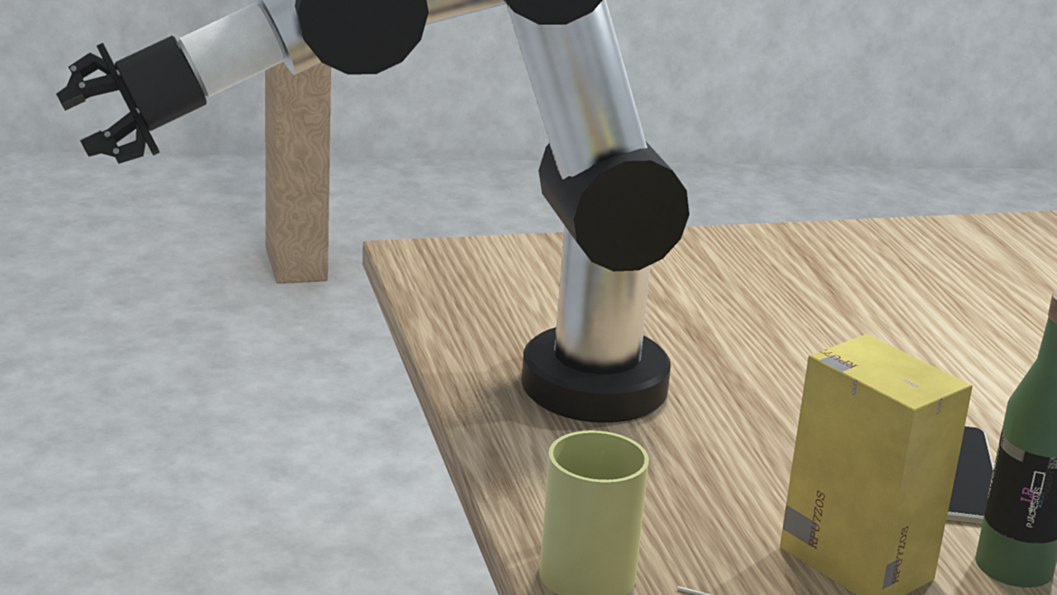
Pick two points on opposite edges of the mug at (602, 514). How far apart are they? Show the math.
Real span ≈ 7.1 cm
Edges: (544, 510), (642, 517)
Span in the image = sqrt((642 - 544)^2 + (517 - 510)^2) = 98 px
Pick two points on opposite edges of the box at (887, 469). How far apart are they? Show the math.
Real span ≈ 11.8 cm
Edges: (794, 451), (953, 482)
Span in the image = sqrt((953 - 794)^2 + (482 - 451)^2) = 162 px
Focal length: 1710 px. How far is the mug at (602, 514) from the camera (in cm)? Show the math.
Depth = focal length * real span / span in the image = 1710 * 7.1 / 98 = 123.9 cm
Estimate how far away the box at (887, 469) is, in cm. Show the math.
Depth = focal length * real span / span in the image = 1710 * 11.8 / 162 = 124.6 cm
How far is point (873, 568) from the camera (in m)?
1.263
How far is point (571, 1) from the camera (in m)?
1.328
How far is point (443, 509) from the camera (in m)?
2.626
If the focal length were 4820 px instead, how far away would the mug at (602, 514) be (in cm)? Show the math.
Depth = focal length * real span / span in the image = 4820 * 7.1 / 98 = 349.2 cm
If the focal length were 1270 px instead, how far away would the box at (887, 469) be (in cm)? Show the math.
Depth = focal length * real span / span in the image = 1270 * 11.8 / 162 = 92.5 cm
